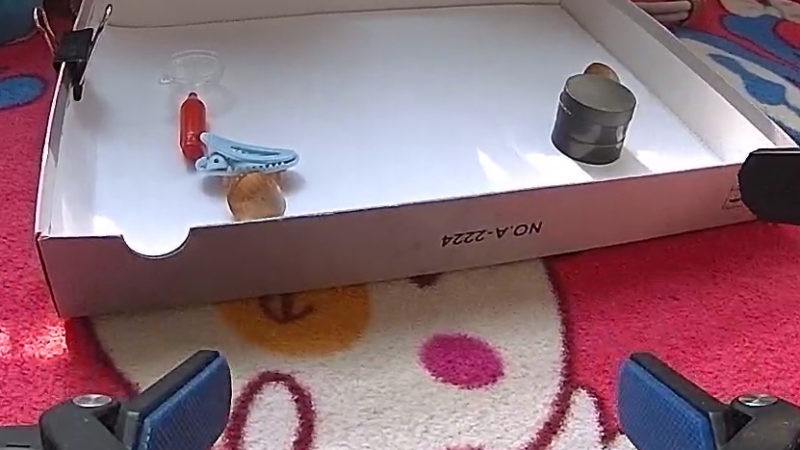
**Seen from the camera, which is farther off, the dark metal cylinder or the small brown nut-like ball at (253, 195)?**
That would be the dark metal cylinder.

**What's the actual width across the dark metal cylinder? [cm] A rough figure will do.**
Around 3 centimetres across.

**Please tell me whether the white cardboard tray or the light blue clip at (227, 156) is farther from the camera.**
The white cardboard tray is more distant.

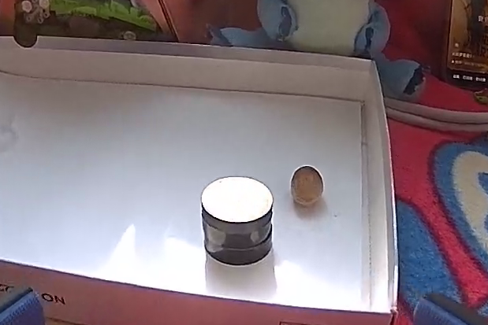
**What's the actual width across the round silvery-topped tin? [cm] A rough figure will do.**
Around 3 centimetres across.

